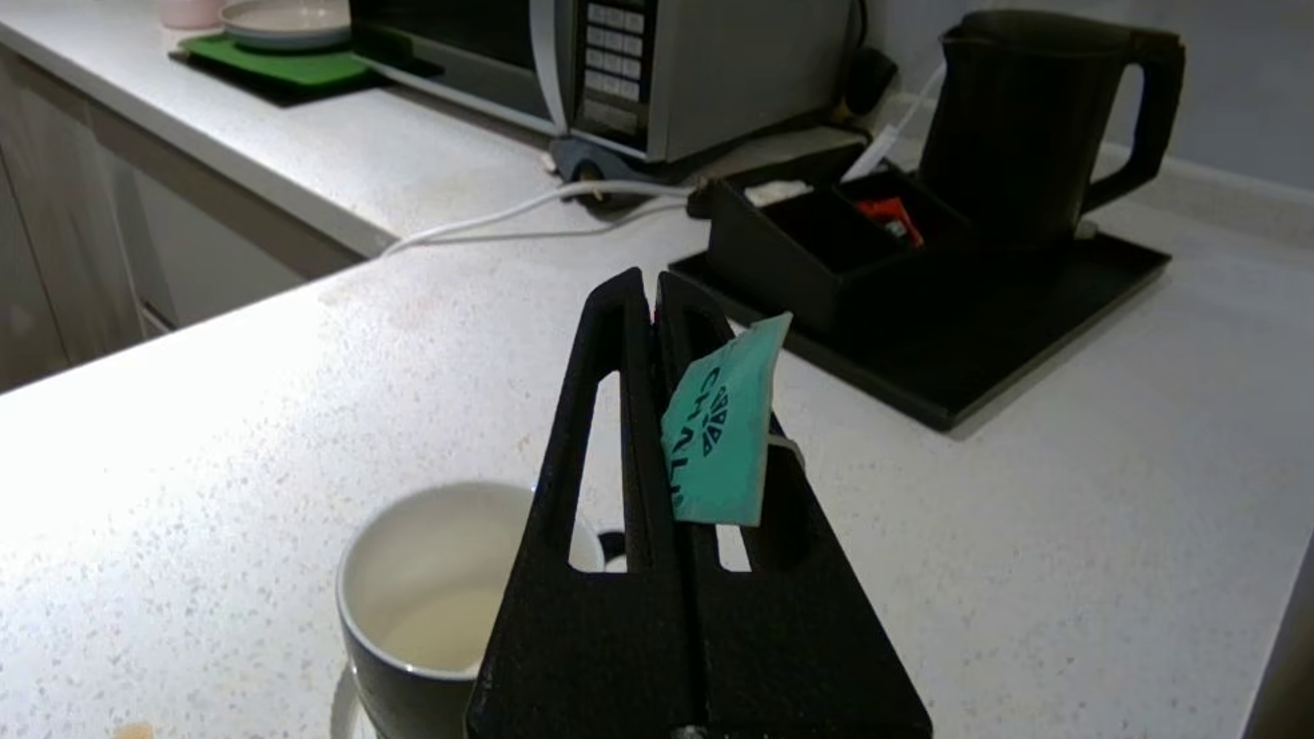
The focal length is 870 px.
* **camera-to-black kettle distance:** 60.8 centimetres.
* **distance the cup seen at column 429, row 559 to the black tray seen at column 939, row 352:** 41.0 centimetres.
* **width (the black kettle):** 18.8 centimetres.
